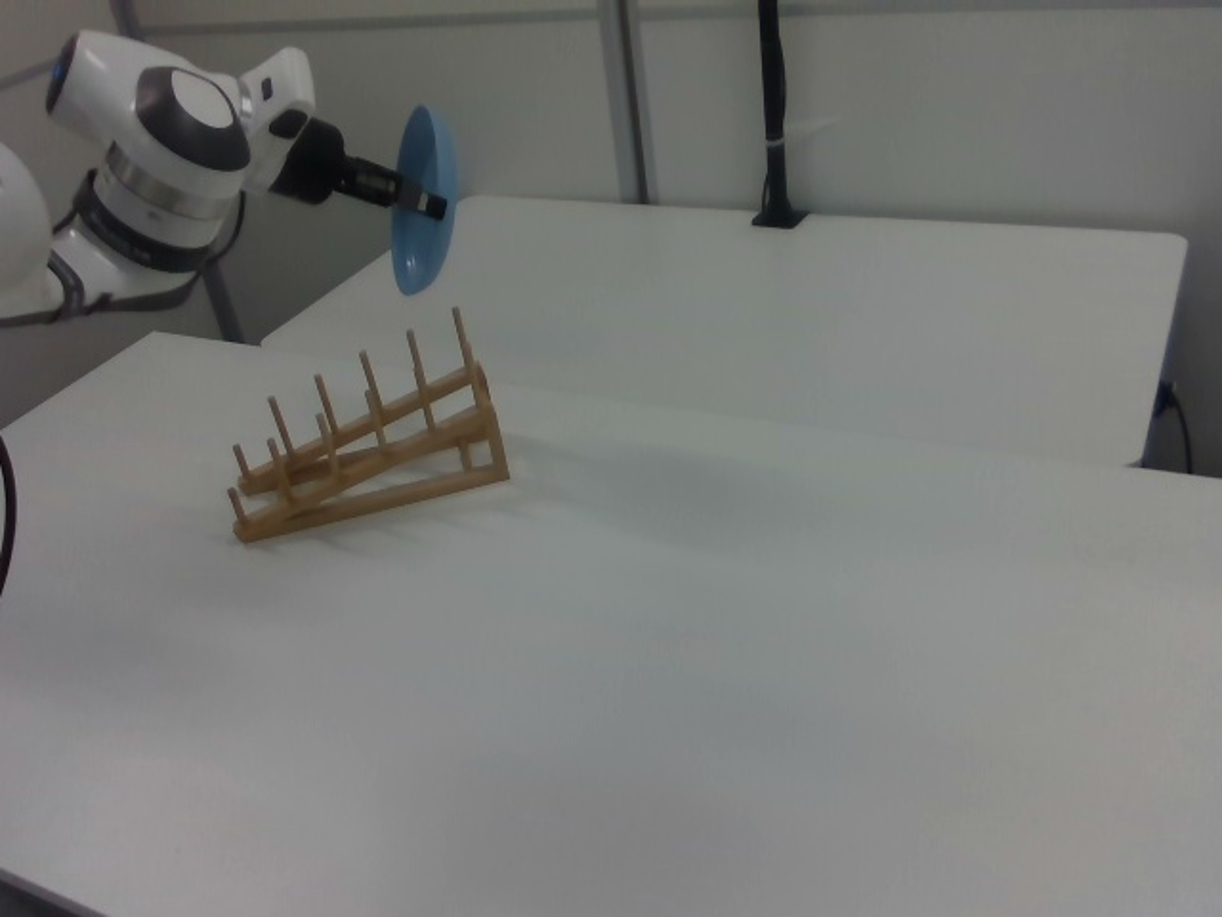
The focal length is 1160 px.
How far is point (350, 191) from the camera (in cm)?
106.4
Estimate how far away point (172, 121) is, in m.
0.853
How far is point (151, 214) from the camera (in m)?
0.874
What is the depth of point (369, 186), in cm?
104.9
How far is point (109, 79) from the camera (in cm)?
87.7
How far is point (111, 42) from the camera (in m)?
0.898
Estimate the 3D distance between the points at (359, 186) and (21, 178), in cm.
38.5
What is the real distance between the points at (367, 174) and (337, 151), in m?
0.034
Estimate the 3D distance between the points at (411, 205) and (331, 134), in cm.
9.7
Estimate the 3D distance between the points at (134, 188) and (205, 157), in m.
0.058
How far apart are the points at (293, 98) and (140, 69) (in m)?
0.116
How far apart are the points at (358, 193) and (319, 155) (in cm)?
6.0
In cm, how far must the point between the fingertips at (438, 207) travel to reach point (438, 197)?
1.5
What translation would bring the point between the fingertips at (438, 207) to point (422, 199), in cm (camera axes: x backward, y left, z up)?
2.9, 1.0, 0.1
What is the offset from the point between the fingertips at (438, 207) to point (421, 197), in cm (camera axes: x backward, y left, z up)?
2.8, 1.2, 0.3
